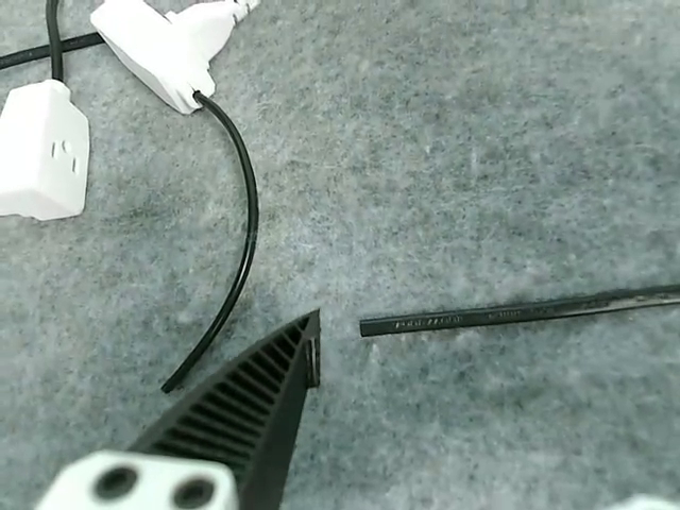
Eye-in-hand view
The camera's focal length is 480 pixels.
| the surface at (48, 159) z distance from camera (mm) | 178 |
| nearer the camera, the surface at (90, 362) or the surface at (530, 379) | surface at (530, 379) |
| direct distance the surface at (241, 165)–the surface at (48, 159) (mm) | 71 |
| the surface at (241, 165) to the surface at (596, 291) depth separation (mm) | 44 |
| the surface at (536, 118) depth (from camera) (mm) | 161 |
